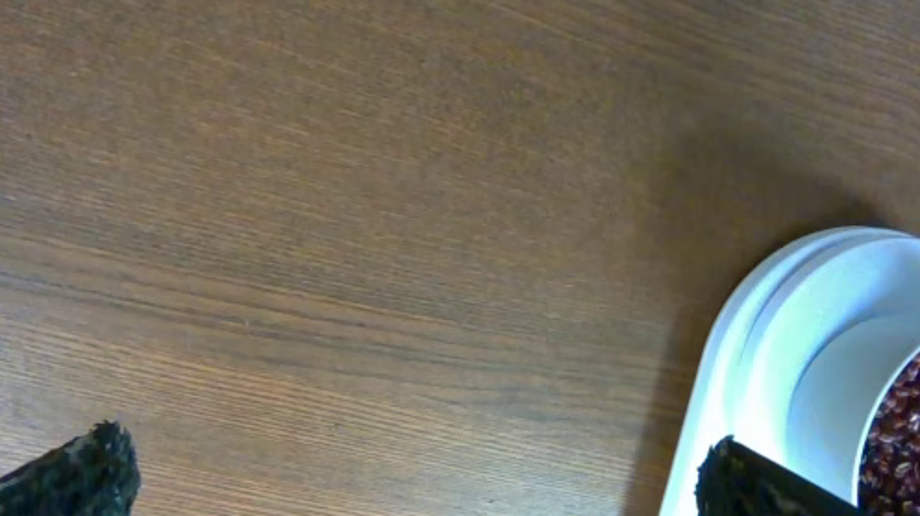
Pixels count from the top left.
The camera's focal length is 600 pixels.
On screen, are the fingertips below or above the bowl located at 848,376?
Below
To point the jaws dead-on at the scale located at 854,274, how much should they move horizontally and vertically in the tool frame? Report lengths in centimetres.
Right by 18.1 cm, down by 4.6 cm
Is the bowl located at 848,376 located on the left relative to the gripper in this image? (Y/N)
N
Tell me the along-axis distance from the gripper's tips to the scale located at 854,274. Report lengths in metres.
0.154 m
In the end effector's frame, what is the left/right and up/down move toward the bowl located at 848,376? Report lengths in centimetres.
Right by 16.3 cm, down by 7.1 cm
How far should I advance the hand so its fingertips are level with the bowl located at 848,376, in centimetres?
11.7 cm
